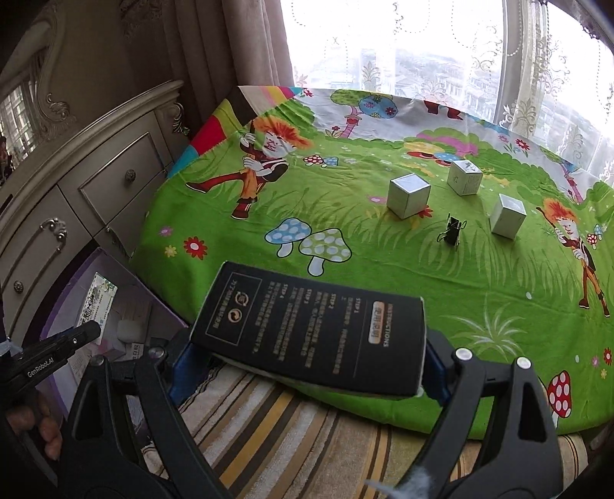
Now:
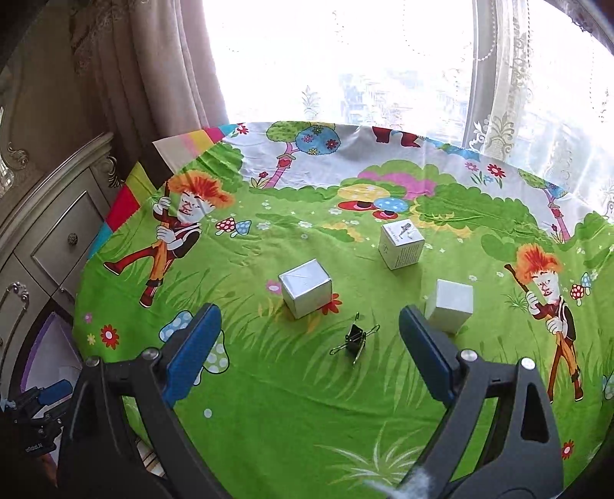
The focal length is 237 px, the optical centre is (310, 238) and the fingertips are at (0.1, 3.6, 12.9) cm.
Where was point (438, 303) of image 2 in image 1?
[504, 205]
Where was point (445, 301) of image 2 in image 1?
[507, 205]
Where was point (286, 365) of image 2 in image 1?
[402, 251]
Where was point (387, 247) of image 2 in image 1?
[457, 176]
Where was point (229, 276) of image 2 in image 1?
[331, 192]
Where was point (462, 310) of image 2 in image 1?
[519, 212]
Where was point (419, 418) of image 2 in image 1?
[507, 294]
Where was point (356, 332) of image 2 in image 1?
[454, 221]
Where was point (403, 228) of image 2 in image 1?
[467, 164]
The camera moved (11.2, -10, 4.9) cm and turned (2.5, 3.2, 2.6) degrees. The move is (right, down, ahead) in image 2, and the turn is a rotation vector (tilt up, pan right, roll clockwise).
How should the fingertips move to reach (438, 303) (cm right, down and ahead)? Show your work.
In image 1: (504, 205)
Lens distortion: too large to triangulate
Estimated depth ~ 18.6 cm
Right of the camera ~ 11.6 cm
Down from the camera ~ 5.9 cm
Offset = (right, down, depth) - fingertips = (11.6, 5.9, 18.6) - (0.1, 3.6, 12.9) = (11.5, 2.3, 5.7) cm
Between the fingers? no
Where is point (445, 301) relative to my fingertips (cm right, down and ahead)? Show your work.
In image 1: (507, 205)
Lens distortion: too large to triangulate
Estimated depth ~ 18.5 cm
Right of the camera ~ 12.3 cm
Down from the camera ~ 5.8 cm
Offset = (right, down, depth) - fingertips = (12.3, 5.8, 18.5) - (0.1, 3.6, 12.9) = (12.2, 2.2, 5.6) cm
Between the fingers? no
